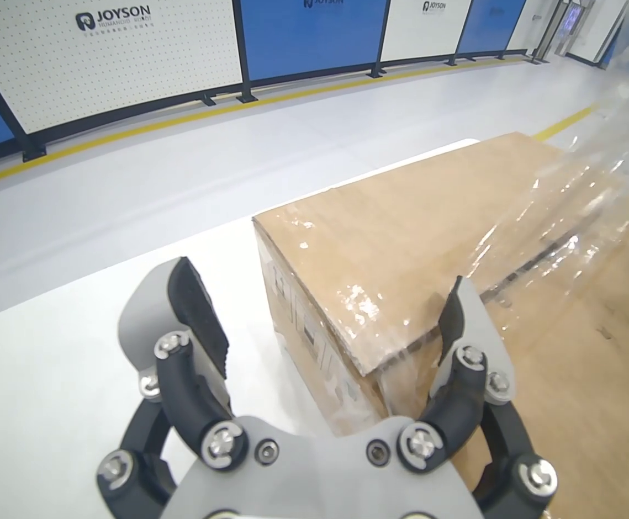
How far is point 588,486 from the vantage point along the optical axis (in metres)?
0.077

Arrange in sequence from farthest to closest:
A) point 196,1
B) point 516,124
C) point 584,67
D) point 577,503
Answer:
point 584,67, point 516,124, point 196,1, point 577,503

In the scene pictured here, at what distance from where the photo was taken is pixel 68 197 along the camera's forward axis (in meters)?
1.315

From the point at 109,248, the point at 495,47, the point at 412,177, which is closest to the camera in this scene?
the point at 412,177

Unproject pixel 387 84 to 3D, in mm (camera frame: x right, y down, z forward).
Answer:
(723, -1743, 2584)

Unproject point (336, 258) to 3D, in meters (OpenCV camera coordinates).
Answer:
(0.011, -0.001, 0.135)

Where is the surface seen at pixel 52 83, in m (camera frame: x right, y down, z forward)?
(-1.497, -1.003, 1.425)

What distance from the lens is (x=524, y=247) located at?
0.143 m

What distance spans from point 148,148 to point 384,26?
7.856ft

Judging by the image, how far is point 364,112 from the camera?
2.118 m

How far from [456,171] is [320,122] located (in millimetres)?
2014

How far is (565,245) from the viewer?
14.7cm

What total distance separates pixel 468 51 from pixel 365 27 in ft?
5.995

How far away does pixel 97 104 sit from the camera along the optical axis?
1635mm

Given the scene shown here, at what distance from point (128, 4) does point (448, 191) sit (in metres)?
2.179

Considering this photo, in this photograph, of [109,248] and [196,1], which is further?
[196,1]

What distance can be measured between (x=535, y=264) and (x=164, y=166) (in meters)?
1.780

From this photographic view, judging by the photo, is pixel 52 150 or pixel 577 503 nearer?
pixel 577 503

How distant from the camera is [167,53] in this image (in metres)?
1.680

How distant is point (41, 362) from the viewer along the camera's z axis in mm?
257

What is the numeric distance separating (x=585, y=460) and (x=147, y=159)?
1.939m

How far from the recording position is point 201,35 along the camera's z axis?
1.716m

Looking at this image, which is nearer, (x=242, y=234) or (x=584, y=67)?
(x=242, y=234)
